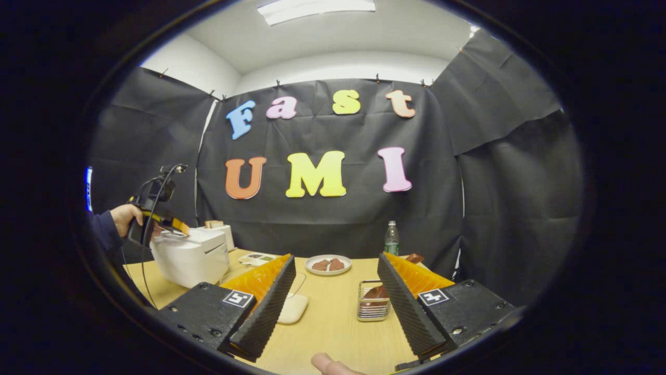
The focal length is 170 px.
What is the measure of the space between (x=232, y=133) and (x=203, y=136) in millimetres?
290

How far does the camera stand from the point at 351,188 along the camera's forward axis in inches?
36.80

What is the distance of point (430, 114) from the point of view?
919 millimetres

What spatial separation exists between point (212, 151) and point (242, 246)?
0.80 meters

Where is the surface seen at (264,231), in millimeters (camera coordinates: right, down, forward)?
(-406, 272, 912)

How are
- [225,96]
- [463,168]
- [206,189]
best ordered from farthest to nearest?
[225,96]
[206,189]
[463,168]

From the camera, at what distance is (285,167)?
38.28 inches

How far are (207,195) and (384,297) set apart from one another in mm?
1182

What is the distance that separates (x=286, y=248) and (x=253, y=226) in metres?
0.25

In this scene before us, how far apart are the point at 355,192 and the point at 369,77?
3.565ft

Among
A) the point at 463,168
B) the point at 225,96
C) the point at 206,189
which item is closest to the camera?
the point at 463,168

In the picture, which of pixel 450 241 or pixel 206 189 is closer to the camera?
pixel 450 241

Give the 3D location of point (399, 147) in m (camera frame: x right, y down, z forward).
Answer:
(0.403, -0.297, 0.920)

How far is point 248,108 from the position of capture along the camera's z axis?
3.392 ft

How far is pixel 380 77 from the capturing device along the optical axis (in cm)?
102.7

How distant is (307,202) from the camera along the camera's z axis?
93.6 cm

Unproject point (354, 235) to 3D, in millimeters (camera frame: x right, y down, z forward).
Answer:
(117, 277, 888)

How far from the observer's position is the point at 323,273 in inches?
22.31

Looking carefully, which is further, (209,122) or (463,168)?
(209,122)

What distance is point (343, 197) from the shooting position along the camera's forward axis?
3.047 feet

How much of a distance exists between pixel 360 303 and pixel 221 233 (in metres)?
0.53

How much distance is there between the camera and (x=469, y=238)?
2.335ft

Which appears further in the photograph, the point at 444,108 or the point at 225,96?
the point at 225,96
